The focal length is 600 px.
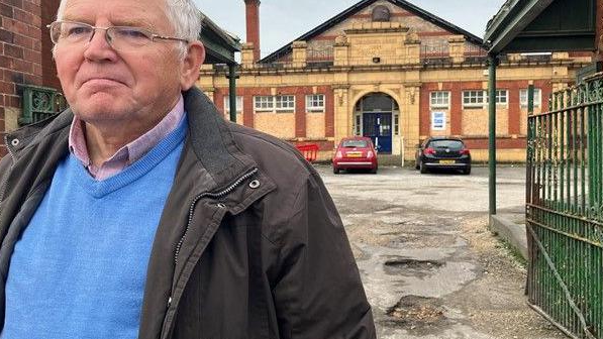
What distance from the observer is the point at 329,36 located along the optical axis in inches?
1337

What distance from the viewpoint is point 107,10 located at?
177 centimetres

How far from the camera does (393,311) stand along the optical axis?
5.67 meters

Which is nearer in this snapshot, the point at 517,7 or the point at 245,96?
the point at 517,7

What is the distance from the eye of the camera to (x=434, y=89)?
102ft

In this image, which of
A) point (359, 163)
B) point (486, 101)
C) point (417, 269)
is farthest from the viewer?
point (486, 101)

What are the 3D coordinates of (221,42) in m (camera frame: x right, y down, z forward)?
(-1.51, -2.40, 11.23)

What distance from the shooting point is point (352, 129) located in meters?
31.8

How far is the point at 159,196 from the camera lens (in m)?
1.72

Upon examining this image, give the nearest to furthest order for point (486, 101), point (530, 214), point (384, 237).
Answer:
point (530, 214)
point (384, 237)
point (486, 101)

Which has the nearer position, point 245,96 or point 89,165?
point 89,165

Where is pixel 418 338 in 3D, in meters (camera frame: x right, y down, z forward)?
(0.96, 1.38, 4.89)

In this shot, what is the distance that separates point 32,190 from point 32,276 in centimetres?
31

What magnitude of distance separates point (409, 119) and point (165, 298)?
99.4 feet

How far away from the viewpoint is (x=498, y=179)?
20767 millimetres

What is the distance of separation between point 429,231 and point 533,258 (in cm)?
396

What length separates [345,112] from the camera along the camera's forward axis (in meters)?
31.6

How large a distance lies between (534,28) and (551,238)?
14.7 feet

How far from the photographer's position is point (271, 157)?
174cm

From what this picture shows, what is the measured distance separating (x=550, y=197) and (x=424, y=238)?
12.9ft

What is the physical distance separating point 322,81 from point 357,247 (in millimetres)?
24006

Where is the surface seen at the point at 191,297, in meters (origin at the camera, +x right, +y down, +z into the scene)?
(-0.29, 0.33, 1.55)

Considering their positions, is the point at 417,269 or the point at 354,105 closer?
the point at 417,269
